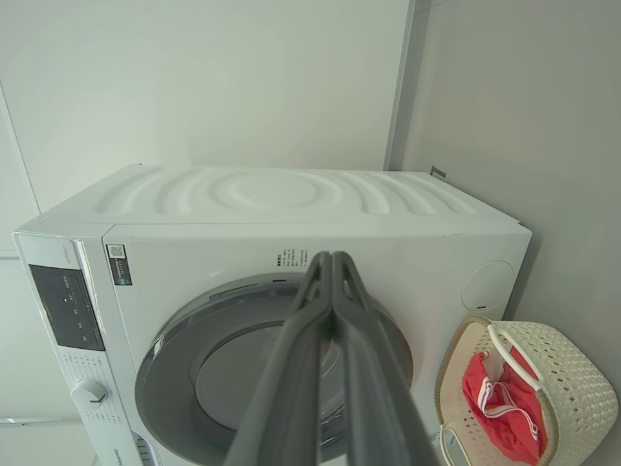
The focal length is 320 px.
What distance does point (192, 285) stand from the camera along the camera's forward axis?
37.5 centimetres

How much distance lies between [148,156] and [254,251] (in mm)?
533

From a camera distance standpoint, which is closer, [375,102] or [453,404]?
[453,404]

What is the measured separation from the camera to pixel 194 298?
38.5 centimetres

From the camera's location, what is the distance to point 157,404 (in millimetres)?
423

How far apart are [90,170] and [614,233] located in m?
0.953

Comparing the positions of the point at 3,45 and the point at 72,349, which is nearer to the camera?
the point at 72,349

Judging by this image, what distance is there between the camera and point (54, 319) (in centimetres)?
39.5

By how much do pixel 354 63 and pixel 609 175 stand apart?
61.0 centimetres

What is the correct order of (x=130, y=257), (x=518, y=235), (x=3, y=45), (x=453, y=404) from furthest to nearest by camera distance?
1. (x=3, y=45)
2. (x=453, y=404)
3. (x=518, y=235)
4. (x=130, y=257)

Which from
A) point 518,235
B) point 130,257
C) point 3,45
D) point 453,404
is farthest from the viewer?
point 3,45

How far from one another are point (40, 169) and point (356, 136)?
77.5 cm

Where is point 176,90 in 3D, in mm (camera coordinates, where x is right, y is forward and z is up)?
(-295, 698, 313)

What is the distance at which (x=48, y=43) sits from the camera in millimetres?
648

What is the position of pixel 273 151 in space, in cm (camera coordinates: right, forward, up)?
(-9.3, 80.9, 20.5)

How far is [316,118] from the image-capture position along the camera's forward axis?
0.805m

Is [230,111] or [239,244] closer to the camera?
[239,244]

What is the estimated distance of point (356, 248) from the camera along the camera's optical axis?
15.12 inches

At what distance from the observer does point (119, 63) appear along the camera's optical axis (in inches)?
25.98

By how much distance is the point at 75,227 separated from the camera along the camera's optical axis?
359 millimetres

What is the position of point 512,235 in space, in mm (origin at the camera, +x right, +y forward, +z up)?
(266, 411, -4)

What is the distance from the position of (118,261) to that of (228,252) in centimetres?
11.9

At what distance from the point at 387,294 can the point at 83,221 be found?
0.381 m
